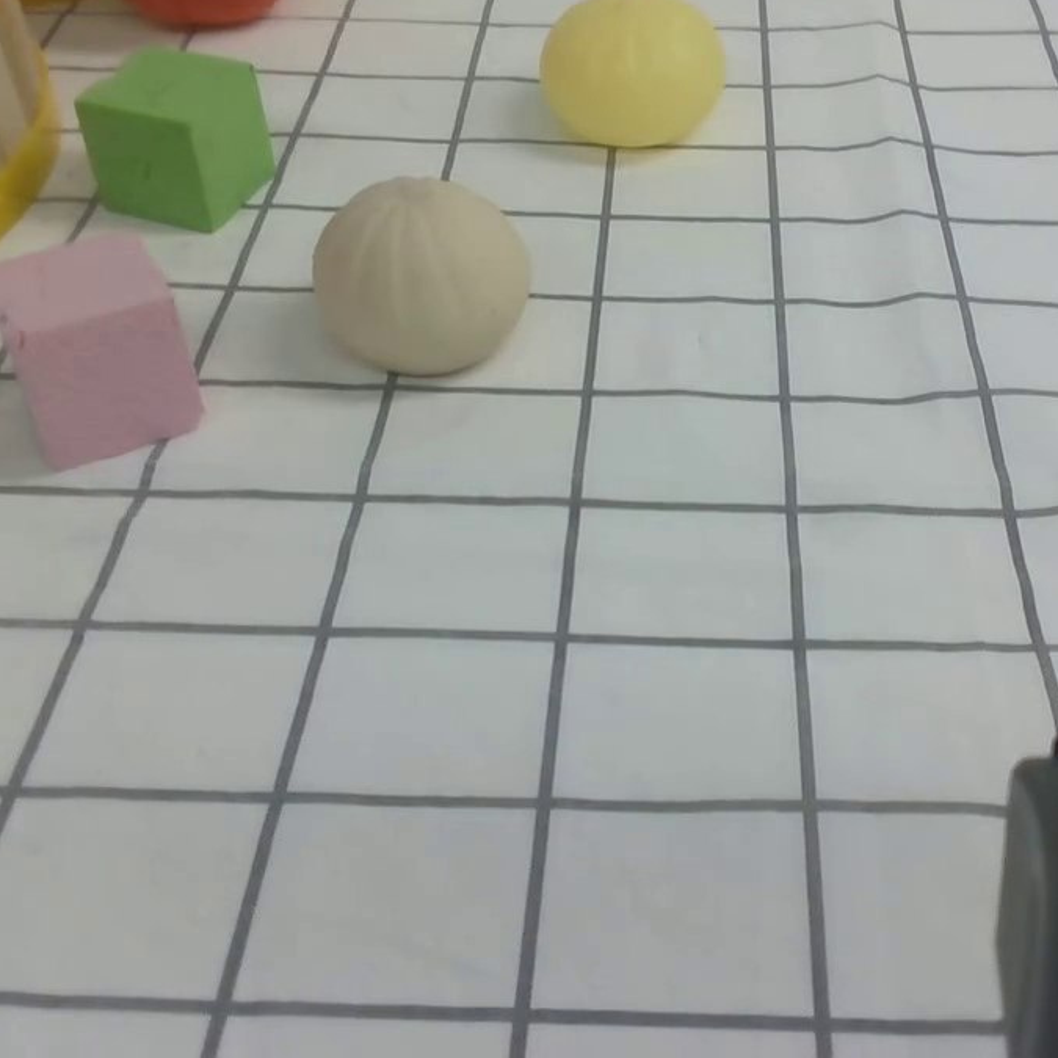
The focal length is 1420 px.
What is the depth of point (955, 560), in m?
0.304
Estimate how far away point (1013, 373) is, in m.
0.352
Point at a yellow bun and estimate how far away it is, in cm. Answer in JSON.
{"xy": [635, 44], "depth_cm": 40.7}
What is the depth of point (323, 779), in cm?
26.3
